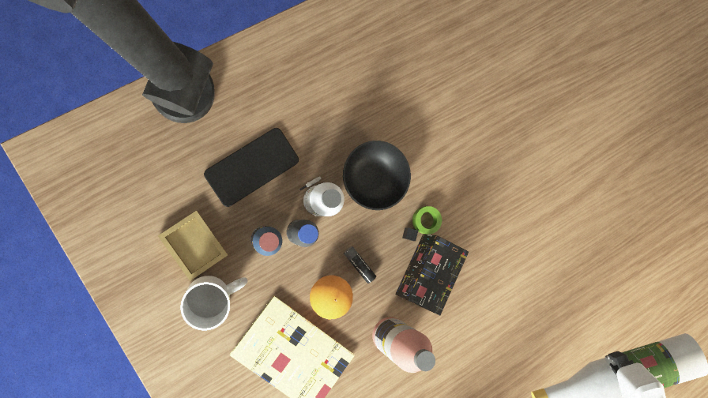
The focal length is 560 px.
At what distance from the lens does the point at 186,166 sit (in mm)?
958

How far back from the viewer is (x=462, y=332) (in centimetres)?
105.9

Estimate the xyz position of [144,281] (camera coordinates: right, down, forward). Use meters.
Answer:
(-0.347, 0.137, 0.938)

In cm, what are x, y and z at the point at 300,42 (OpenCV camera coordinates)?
(-9.5, -28.0, 100.8)

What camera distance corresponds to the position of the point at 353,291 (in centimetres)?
101.5

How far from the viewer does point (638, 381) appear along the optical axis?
2.251ft

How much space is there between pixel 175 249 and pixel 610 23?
955mm

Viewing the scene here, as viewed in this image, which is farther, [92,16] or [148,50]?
[148,50]

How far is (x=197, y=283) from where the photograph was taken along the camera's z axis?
865 millimetres

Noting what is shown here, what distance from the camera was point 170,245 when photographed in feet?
3.050

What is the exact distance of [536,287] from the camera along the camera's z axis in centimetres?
109.5

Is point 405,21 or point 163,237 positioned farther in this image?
point 405,21

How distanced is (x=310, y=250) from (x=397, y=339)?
0.224 metres

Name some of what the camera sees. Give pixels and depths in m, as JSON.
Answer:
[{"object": "bottle", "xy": [404, 345], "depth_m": 0.879}, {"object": "book", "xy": [291, 352], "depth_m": 0.975}, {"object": "block", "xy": [410, 234], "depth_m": 1.021}]

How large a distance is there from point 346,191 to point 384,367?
0.327 metres

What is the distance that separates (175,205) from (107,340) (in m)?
0.971

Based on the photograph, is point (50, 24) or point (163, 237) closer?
point (163, 237)

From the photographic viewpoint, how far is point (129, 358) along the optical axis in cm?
92.9
